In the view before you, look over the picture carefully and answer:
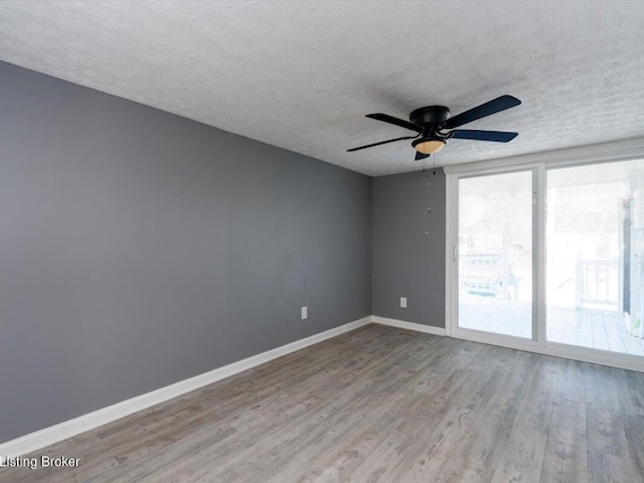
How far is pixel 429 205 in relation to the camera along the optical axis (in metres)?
4.72

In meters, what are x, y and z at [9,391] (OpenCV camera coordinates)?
(-1.88, 0.91, 1.91)

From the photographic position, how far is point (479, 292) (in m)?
4.37

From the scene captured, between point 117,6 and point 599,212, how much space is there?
4585 mm

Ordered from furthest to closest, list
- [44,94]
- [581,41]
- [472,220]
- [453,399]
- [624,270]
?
[472,220] → [624,270] → [453,399] → [44,94] → [581,41]

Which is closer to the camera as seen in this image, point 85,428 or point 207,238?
point 85,428

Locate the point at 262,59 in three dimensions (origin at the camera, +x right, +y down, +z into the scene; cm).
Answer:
(-35, -107, 190)

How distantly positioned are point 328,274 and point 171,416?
2523 millimetres

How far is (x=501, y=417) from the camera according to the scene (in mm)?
2464

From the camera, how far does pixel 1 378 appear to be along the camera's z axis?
189 centimetres

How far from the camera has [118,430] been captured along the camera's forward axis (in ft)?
7.23

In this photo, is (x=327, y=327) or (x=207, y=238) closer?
(x=207, y=238)

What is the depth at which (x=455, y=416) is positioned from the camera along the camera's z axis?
8.10ft

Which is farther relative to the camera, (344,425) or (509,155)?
(509,155)

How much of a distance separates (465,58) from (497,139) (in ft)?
2.48

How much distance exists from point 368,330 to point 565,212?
9.35ft

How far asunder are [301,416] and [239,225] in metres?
1.82

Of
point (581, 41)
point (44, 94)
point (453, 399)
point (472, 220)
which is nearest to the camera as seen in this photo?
point (581, 41)

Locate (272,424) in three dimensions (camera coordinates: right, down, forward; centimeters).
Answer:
(-36, 131, 232)

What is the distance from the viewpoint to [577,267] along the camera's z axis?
3.74 metres

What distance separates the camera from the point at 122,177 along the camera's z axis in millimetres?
2414

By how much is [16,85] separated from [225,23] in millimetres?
1454

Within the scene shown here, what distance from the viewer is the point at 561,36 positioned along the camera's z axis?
170 centimetres
